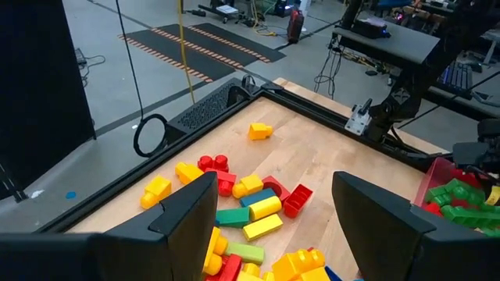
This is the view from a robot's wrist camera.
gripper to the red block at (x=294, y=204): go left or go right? Right.
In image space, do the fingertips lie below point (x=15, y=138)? Yes.
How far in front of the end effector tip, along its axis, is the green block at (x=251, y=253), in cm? 22.6 centimetres.
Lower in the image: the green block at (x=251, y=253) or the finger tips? The green block at (x=251, y=253).
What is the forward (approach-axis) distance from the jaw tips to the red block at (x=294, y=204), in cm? 32.2 centimetres.
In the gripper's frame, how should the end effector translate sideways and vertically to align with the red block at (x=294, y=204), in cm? 6.9 centimetres right / 22.1 centimetres down.
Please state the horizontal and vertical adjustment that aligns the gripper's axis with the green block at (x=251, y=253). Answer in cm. 1.2 centimetres left / 25.1 centimetres down.
